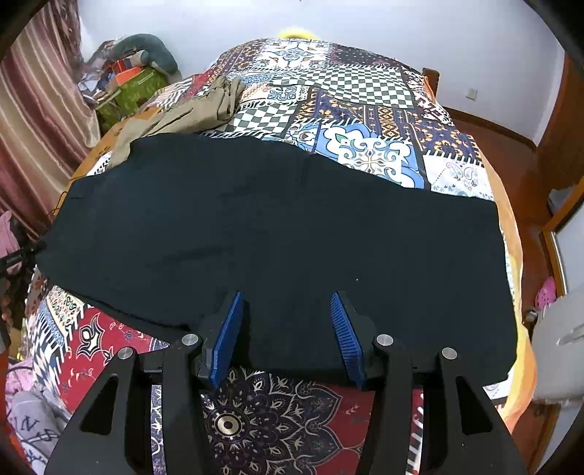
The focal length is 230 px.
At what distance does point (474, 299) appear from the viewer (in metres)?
0.124

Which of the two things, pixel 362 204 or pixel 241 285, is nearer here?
pixel 241 285

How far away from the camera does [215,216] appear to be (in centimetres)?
16.7

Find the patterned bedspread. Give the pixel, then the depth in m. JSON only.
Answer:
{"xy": [365, 110], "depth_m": 0.316}

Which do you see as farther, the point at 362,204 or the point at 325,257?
the point at 362,204

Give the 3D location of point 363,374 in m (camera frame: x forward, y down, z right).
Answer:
(0.064, 0.045, 0.027)

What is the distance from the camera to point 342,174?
19.7 cm

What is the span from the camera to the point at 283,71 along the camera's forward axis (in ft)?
1.471

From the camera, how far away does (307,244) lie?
0.153m

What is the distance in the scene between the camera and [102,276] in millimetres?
134

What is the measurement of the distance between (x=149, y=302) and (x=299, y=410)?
0.354 feet

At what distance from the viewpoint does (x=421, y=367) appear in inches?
2.48

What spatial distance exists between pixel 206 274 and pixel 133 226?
0.319 ft

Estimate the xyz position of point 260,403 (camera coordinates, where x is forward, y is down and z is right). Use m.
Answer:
(0.091, 0.079, -0.012)

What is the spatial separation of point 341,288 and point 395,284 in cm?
3.9

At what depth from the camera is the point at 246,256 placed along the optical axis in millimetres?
147

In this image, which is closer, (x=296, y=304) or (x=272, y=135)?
(x=296, y=304)

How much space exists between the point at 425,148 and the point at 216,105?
0.289m
